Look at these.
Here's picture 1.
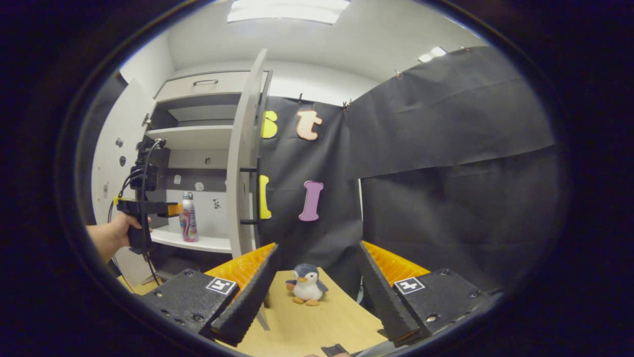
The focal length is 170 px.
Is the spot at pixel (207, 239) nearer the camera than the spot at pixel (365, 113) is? yes
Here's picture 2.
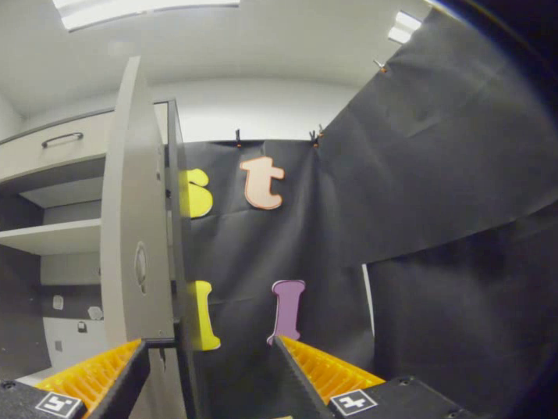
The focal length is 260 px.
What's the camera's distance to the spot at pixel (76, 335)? about 424 mm
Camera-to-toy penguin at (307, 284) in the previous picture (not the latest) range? about 499 mm
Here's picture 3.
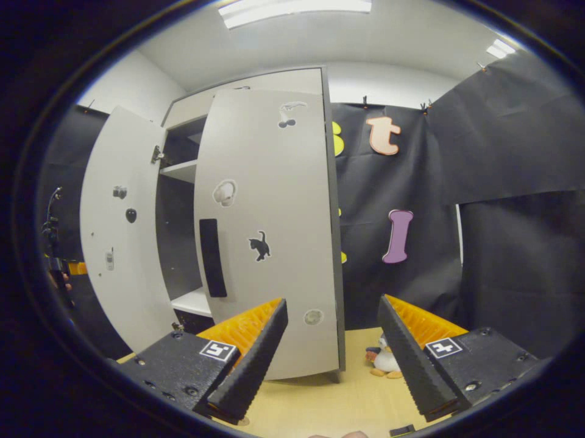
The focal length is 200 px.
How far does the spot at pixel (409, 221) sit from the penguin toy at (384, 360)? about 750 mm
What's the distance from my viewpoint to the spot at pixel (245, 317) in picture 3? about 115 mm
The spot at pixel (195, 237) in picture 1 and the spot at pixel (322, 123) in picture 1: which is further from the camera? the spot at pixel (322, 123) in picture 1
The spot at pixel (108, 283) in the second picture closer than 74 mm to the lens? no
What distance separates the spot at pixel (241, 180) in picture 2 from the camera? about 1100 mm
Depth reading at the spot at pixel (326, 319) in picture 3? about 377 mm
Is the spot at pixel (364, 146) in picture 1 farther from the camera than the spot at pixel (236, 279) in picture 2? yes
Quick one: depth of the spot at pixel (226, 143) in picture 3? about 399 mm
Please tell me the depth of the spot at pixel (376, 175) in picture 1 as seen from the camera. about 943 mm
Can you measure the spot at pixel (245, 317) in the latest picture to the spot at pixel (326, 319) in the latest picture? about 334 mm
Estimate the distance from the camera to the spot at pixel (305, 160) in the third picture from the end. about 1116 mm
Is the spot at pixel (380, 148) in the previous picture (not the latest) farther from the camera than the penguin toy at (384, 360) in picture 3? yes
